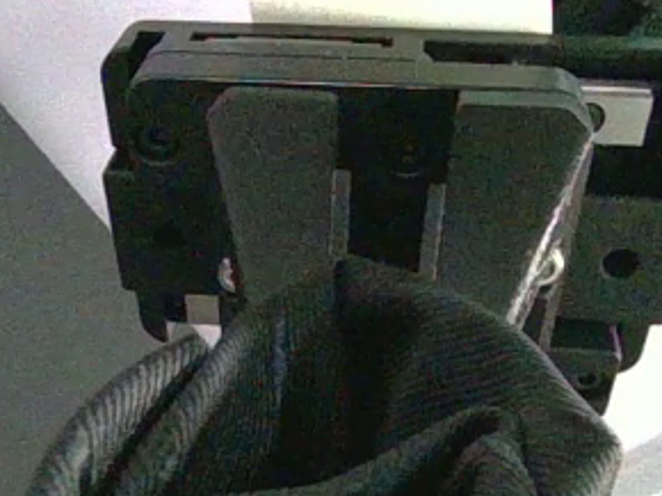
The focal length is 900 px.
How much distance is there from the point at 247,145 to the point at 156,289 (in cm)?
4.8

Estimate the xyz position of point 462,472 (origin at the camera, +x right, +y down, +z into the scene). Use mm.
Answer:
(12, 21, 82)

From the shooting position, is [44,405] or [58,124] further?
[58,124]

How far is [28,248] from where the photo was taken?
0.604m

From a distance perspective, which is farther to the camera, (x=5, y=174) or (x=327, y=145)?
(x=5, y=174)

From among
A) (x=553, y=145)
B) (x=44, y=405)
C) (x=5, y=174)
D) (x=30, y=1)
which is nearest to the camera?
(x=553, y=145)

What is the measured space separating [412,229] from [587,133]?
29 mm

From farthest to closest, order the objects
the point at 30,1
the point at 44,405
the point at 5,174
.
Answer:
the point at 30,1
the point at 5,174
the point at 44,405

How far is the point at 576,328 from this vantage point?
0.533ft

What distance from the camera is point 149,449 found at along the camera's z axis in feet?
0.265

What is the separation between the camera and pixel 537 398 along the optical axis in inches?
3.21

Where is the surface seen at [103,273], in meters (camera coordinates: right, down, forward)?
(-0.171, 0.020, 0.671)

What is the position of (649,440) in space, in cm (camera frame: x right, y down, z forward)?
(16.0, 9.7, 44.6)

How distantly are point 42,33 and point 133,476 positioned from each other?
27.19 inches

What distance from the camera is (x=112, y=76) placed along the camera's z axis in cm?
15.4

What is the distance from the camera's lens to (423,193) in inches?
5.33

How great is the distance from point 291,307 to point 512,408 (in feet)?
0.090

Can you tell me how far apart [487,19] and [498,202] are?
0.045 m

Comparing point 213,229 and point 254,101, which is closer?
point 254,101

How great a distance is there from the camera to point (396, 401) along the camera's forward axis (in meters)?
0.096

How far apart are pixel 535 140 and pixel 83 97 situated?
2.146 feet

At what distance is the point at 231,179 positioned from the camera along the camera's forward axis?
0.417ft

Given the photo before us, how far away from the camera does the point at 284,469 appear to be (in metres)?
0.096
